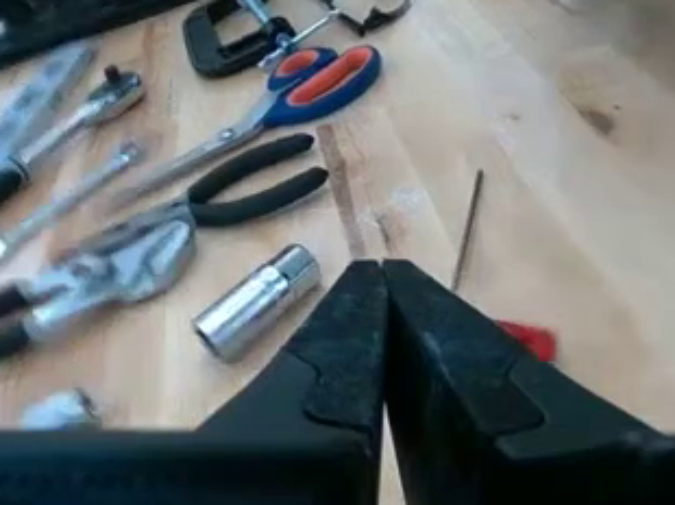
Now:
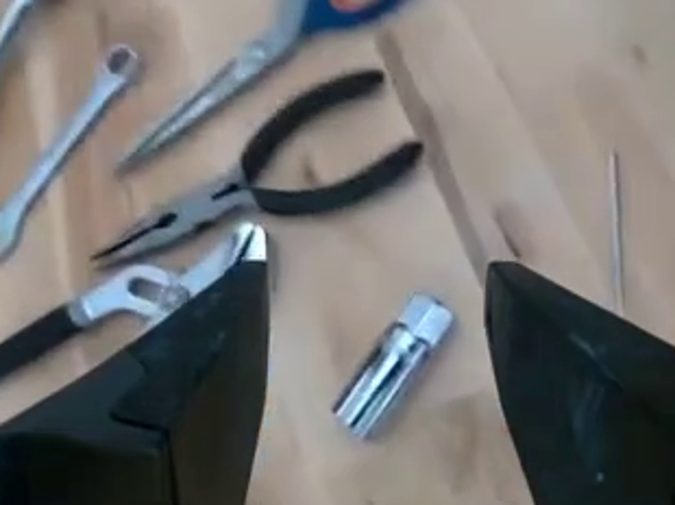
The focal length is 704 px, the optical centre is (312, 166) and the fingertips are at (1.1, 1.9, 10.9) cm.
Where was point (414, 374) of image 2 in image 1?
[273, 305]
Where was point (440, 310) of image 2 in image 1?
[305, 253]
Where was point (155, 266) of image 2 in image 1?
[94, 255]
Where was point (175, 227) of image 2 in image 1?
[122, 232]
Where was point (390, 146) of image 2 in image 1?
[301, 171]
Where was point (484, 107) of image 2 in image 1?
[386, 158]
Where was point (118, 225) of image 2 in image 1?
[83, 237]
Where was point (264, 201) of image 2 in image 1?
[198, 215]
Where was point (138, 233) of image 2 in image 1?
[93, 239]
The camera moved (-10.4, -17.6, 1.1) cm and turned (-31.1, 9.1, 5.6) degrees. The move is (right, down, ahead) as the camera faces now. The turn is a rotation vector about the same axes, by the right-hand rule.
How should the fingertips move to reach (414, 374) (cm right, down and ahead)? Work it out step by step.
Match in image 1: (273, 305)
Lens distortion: small
Corrected for the turn = (273, 305) rotated by (31.1, -9.1, -5.6) degrees = (147, -81)
Disparity in y = -81 − 374 = -455 px
Pixels from centre = -81 − 166 = -247 px
Depth = (focal length × move down − pixels from centre × move ahead) ÷ disparity = (704 × (-17.6) − (-247) × 1.1) ÷ (-455) = (-12390.4 − (-271.7)) ÷ (-455) = -12118.7 ÷ (-455) = 26.6 cm
Right of the camera = (x − centre x) × depth ÷ focal length = (414 − 312) × 26.6 ÷ 704 = 3.9 cm
Down from the camera = (y − centre y) × depth ÷ focal length = (374 − 166) × 26.6 ÷ 704 = 7.9 cm
Offset = (right, down, depth) − fingertips = (3.9, 7.9, 26.6) − (1.1, 1.9, 10.9) = (2.8, 6.0, 15.7) cm
Between the fingers? no
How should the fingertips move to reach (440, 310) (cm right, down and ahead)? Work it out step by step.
Match in image 1: (305, 253)
Lens distortion: small
Corrected for the turn = (305, 253) rotated by (31.1, -9.1, -5.6) degrees = (173, -144)
Disparity in y = -144 − 310 = -454 px
Pixels from centre = -144 − 166 = -310 px
Depth = (focal length × move down − pixels from centre × move ahead) ÷ disparity = (704 × (-17.6) − (-310) × 1.1) ÷ (-454) = (-12390.4 − (-341)) ÷ (-454) = -12049.4 ÷ (-454) = 26.5 cm
Right of the camera = (x − centre x) × depth ÷ focal length = (440 − 312) × 26.5 ÷ 704 = 4.8 cm
Down from the camera = (y − centre y) × depth ÷ focal length = (310 − 166) × 26.5 ÷ 704 = 5.4 cm
Offset = (right, down, depth) − fingertips = (4.8, 5.4, 26.5) − (1.1, 1.9, 10.9) = (3.7, 3.5, 15.6) cm
Between the fingers? no
